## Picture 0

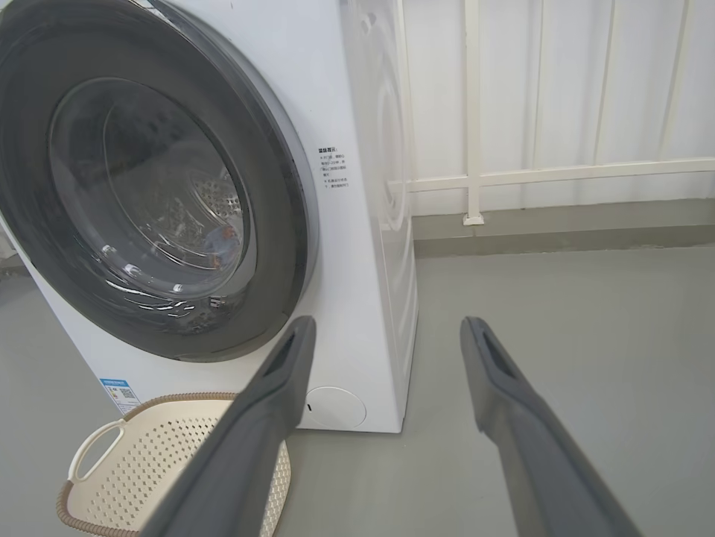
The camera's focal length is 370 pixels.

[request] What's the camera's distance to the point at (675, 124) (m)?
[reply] 1.024 metres
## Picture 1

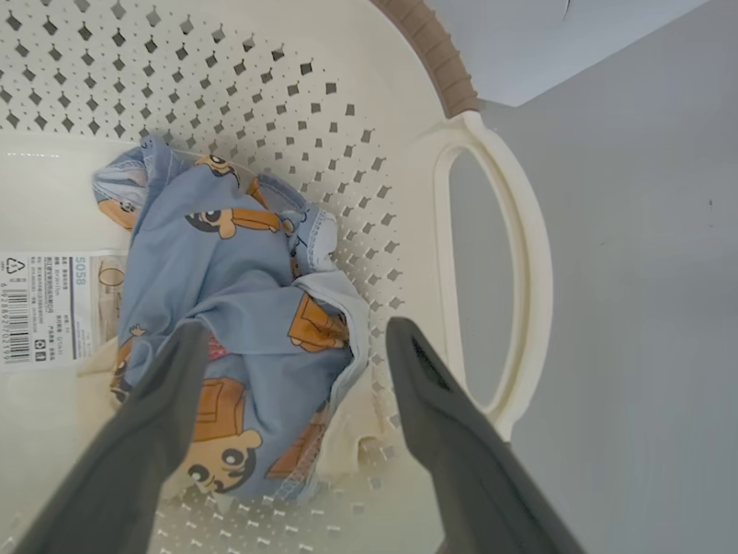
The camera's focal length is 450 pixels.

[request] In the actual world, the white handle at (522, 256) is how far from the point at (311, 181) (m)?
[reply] 0.108 metres
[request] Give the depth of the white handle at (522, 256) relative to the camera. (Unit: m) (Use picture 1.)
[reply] 0.146 metres
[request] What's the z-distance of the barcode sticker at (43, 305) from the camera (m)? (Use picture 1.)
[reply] 0.198 metres
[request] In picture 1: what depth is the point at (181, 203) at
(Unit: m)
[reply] 0.185 metres
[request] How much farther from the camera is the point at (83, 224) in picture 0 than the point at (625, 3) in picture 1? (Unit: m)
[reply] 0.315 metres
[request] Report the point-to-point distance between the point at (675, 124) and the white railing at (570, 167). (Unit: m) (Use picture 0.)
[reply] 0.323 metres
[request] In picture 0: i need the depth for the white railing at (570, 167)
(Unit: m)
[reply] 1.110 metres
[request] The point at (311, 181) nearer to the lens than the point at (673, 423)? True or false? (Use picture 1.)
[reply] true
